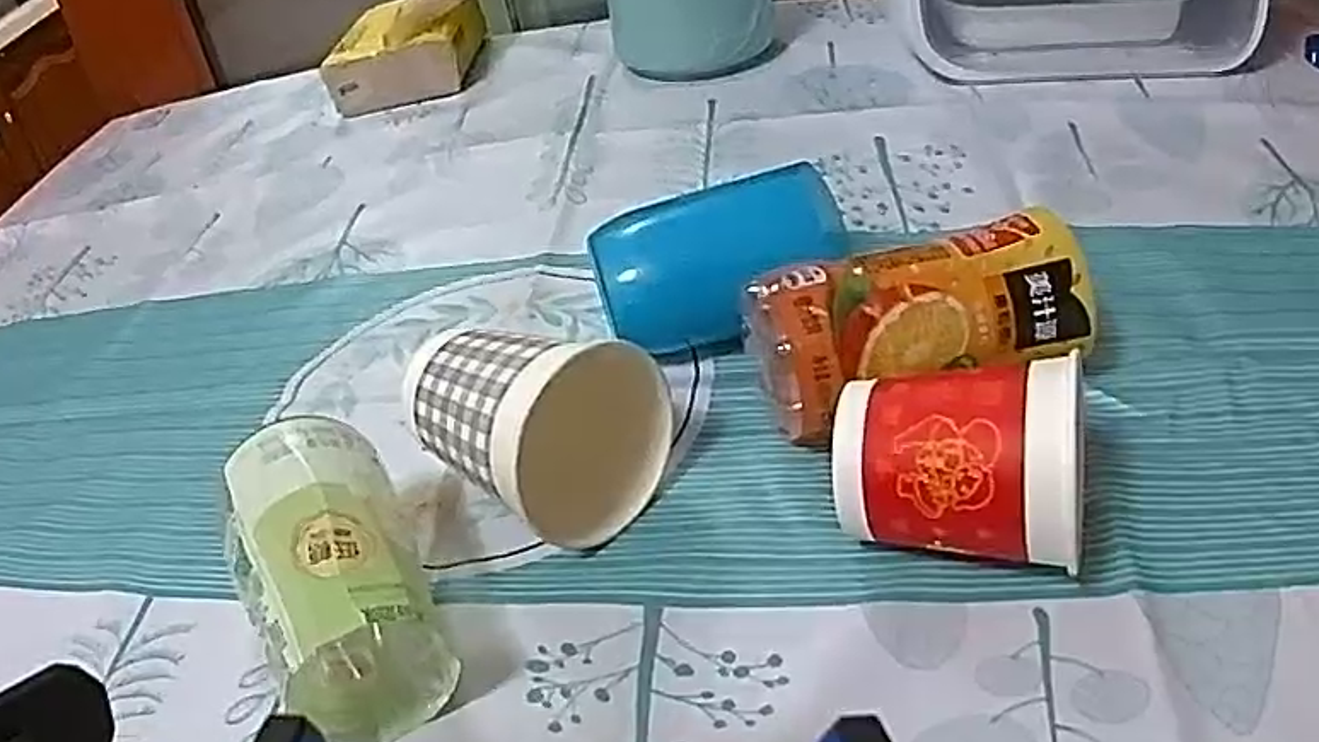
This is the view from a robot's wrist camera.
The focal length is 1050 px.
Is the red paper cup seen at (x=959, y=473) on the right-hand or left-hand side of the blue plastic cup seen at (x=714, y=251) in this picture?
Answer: Right.
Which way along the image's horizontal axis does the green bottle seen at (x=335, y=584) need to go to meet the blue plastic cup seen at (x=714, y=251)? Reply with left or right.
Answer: Right.
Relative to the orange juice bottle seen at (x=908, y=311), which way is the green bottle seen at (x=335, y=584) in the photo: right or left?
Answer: Left.
